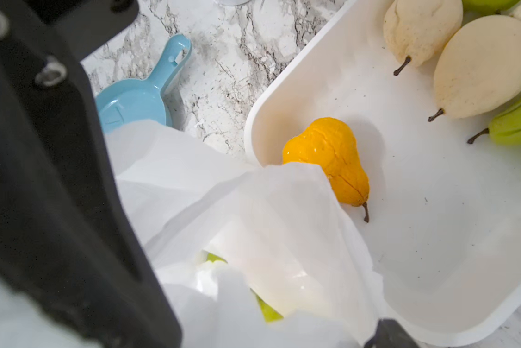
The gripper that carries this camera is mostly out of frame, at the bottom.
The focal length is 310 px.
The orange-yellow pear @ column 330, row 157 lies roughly 19.4 cm from the fingertips.
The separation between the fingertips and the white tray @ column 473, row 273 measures 25.8 cm.
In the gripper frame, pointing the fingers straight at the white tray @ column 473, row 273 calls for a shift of 17.8 cm right and 11.6 cm down.
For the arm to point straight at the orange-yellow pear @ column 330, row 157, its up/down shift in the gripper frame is 3.0 cm down.
